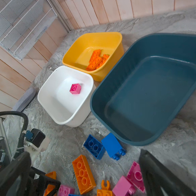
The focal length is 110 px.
[request] If the gripper were to line up with the teal tub seen at (157, 85), would it shift left or right? Tell me briefly.
[reply] I'd say right.
[request] Quick one: depth of the teal tub seen at (157, 85) in cm? Round it. Tell me briefly.
[reply] Depth: 28 centimetres.
